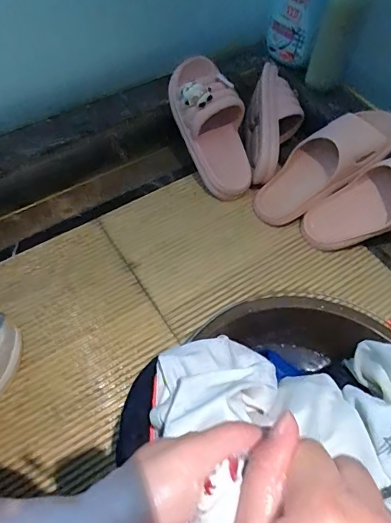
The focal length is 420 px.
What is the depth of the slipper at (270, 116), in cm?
77.0
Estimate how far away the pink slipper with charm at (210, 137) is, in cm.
71.9
